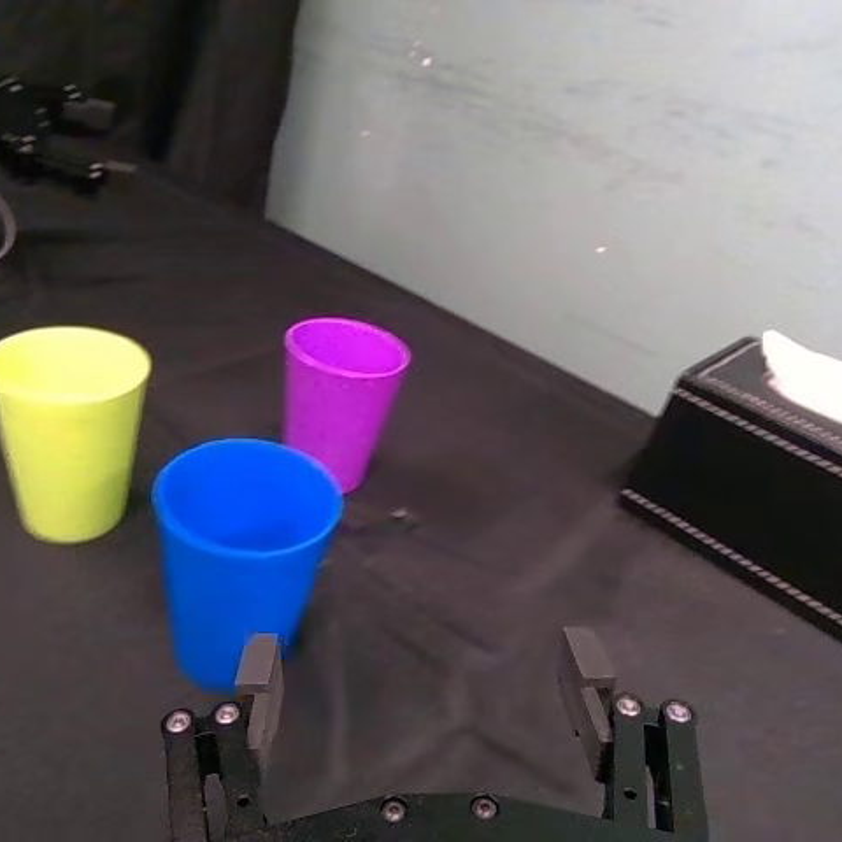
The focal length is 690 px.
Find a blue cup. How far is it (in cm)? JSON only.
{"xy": [248, 507], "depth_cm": 28.3}
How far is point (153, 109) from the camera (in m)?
0.94
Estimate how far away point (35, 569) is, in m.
0.30
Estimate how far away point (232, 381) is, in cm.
46.5
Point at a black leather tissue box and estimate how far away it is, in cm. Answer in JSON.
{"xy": [788, 499], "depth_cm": 36.2}
